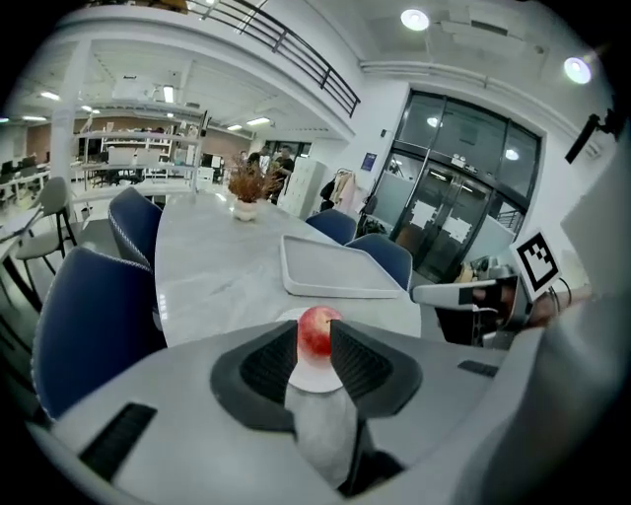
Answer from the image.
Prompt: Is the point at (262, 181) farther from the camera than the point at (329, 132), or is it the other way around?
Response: The point at (329, 132).

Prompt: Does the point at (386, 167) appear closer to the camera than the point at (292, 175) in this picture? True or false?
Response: True.

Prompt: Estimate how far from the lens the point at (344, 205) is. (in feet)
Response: Approximately 11.2 feet.

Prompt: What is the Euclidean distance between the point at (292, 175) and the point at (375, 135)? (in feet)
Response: Approximately 8.3 feet.

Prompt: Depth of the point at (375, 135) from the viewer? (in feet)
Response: Approximately 9.7 feet.

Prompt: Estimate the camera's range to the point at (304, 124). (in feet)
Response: Approximately 11.9 feet.

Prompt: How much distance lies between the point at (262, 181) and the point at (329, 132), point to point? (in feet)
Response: Approximately 14.2 feet.

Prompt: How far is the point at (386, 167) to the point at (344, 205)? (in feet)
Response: Approximately 4.9 feet.

